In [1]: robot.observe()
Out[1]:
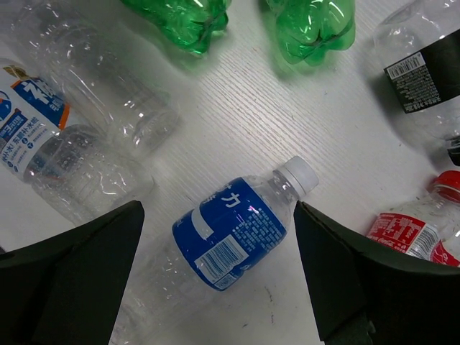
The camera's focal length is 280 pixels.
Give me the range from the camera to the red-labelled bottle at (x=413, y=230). 208 millimeters
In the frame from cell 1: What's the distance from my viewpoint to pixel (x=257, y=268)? 258 millimeters
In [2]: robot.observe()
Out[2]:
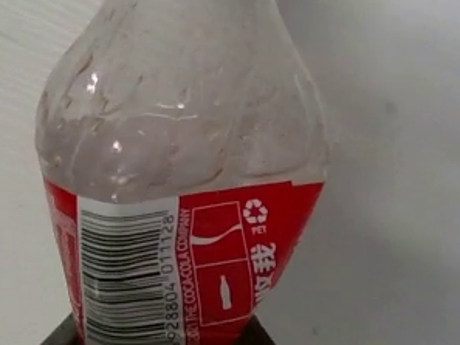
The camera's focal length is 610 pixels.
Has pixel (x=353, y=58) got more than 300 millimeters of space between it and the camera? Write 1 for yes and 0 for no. 0
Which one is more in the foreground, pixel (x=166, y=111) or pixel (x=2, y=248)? pixel (x=166, y=111)
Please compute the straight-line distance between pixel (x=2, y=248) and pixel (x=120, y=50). 142 millimeters
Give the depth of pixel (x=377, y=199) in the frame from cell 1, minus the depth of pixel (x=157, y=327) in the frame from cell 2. 145 millimeters
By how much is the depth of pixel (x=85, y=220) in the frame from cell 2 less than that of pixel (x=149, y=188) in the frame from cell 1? 157 millimeters
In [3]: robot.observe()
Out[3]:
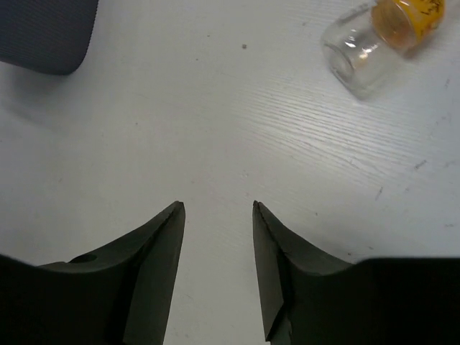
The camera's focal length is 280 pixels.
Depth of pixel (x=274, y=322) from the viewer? 90 millimeters
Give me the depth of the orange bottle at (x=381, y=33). 276 millimeters
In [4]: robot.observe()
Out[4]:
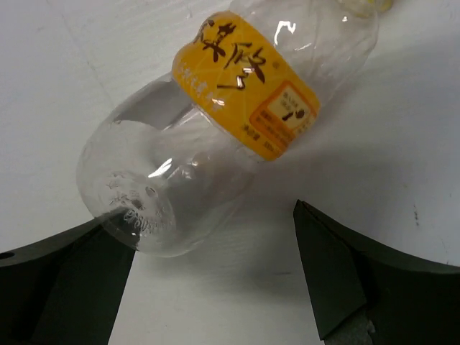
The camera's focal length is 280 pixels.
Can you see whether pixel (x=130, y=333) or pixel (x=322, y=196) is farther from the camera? pixel (x=130, y=333)
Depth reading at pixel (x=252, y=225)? 159 millimeters
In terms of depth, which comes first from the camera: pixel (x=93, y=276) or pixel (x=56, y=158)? pixel (x=93, y=276)
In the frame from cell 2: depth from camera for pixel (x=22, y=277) 225 millimeters
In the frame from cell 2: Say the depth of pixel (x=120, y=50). 106 millimeters
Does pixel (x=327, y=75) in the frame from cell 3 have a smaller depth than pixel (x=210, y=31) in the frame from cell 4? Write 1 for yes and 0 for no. 0
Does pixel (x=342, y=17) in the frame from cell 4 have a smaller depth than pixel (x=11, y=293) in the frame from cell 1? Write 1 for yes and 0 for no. 0
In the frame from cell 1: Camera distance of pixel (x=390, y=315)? 64 millimeters
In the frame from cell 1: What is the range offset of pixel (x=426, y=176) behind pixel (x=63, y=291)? 175 millimeters
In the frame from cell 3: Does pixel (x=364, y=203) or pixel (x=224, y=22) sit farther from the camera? pixel (x=224, y=22)
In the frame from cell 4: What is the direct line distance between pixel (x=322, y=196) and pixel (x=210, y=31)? 97 millimeters
